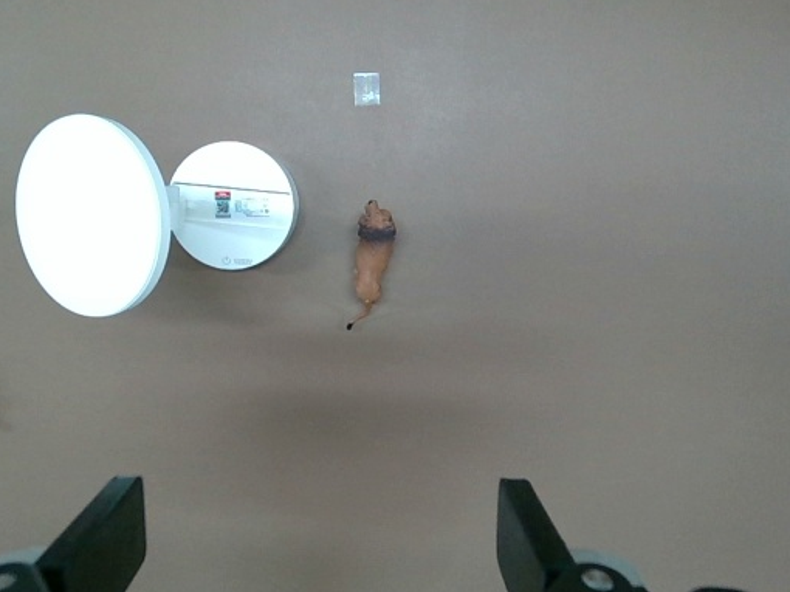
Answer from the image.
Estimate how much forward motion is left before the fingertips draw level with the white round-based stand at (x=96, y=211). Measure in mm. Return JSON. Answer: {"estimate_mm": 185}
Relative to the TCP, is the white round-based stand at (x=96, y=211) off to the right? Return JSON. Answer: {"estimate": false}
